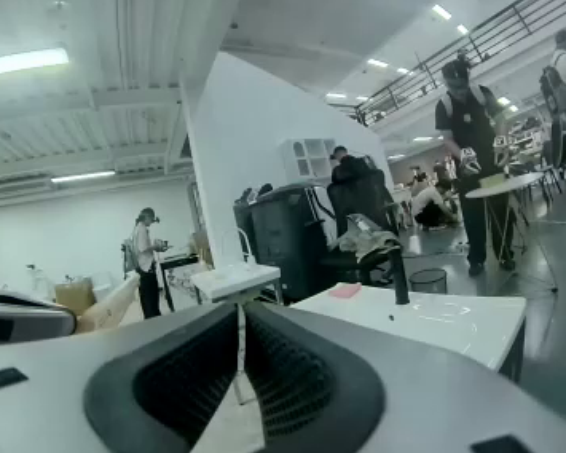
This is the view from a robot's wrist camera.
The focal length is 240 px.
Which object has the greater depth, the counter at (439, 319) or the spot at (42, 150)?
The spot at (42, 150) is farther.

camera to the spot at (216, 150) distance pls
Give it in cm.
It's about 234.5 centimetres away.

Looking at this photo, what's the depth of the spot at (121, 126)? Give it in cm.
Close to 305.8 centimetres.

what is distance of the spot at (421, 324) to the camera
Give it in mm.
646 millimetres from the camera.

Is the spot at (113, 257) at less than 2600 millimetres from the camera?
No.

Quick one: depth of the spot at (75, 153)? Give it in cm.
Its depth is about 322.5 centimetres.

